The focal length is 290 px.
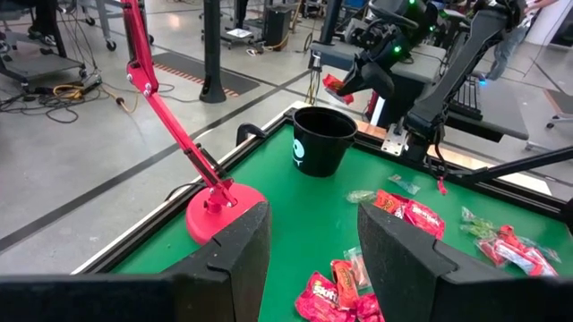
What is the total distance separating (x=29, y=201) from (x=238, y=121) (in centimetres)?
149.5

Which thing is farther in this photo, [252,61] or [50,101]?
[252,61]

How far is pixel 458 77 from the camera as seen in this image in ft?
2.11

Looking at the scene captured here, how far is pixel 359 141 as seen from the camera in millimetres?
807

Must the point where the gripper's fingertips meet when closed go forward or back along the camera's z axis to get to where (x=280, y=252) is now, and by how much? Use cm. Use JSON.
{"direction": "forward", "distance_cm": 37.6}

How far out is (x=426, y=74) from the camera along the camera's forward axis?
3.195ft

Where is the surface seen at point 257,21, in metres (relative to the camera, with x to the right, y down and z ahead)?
(-0.539, -2.432, 4.912)

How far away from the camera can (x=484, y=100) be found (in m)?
1.08

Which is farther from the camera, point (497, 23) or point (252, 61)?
point (252, 61)

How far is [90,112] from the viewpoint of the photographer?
2.35 m

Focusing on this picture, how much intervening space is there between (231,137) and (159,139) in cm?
53.2

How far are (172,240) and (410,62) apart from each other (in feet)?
3.34

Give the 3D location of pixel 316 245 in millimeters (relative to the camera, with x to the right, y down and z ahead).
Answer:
(48, 143, 508)

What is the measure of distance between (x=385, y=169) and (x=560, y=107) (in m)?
4.84

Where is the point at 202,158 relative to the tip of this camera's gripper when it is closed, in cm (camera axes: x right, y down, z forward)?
(-14.6, -2.7, 34.8)

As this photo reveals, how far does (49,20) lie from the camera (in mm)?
2719

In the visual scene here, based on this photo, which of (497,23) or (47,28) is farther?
(47,28)

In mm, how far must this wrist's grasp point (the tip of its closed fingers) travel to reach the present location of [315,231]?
440

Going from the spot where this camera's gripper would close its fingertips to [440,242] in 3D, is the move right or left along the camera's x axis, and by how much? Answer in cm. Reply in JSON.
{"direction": "right", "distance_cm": 2.8}

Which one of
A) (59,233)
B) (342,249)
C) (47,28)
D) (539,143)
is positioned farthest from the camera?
(539,143)

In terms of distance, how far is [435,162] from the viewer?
76.1 cm

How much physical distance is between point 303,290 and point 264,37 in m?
4.59

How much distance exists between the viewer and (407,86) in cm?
98.4

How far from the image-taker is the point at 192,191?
0.55 meters

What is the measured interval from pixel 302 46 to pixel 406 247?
5056 mm

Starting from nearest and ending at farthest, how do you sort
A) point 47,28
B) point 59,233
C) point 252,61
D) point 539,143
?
point 59,233
point 47,28
point 539,143
point 252,61

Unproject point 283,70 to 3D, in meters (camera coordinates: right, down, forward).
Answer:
(-0.075, -1.229, 3.803)
